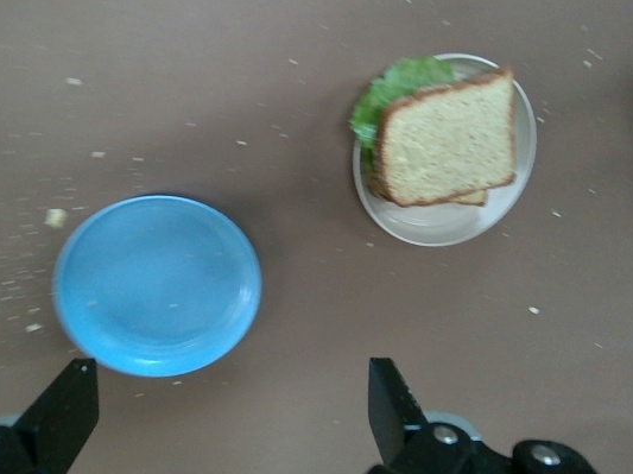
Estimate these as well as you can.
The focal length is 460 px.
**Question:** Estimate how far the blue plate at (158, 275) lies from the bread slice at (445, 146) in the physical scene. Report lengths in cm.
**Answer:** 31.0 cm

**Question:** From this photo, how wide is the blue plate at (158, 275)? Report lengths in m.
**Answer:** 0.201 m

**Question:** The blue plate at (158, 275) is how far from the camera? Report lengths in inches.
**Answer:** 18.6 in

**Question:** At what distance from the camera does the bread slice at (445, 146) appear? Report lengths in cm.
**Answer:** 43.3 cm

